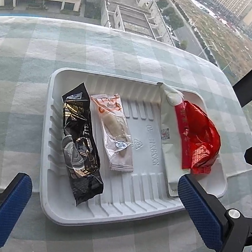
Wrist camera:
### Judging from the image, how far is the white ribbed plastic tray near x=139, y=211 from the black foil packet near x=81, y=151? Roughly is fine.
About 9 cm

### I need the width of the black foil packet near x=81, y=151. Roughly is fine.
About 4 cm

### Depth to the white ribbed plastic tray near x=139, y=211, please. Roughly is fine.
About 18 cm

